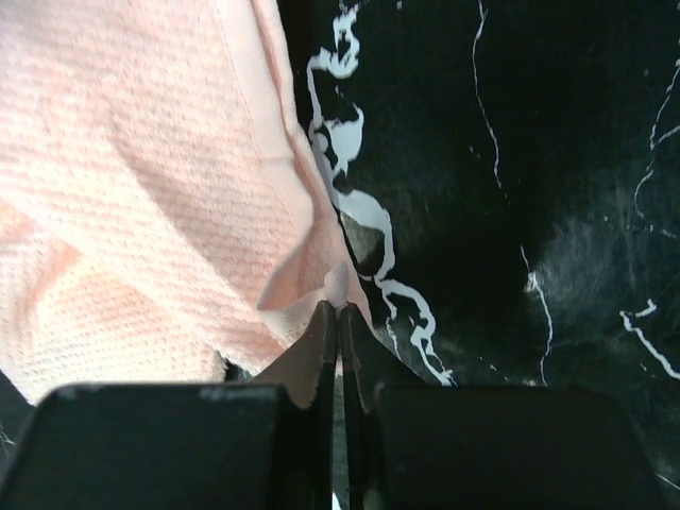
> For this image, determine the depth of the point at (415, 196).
0.154 m
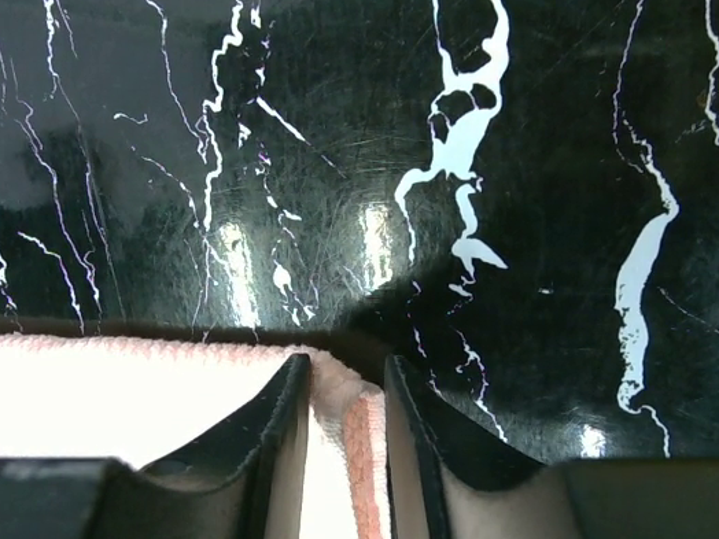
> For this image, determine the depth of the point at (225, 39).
0.145 m
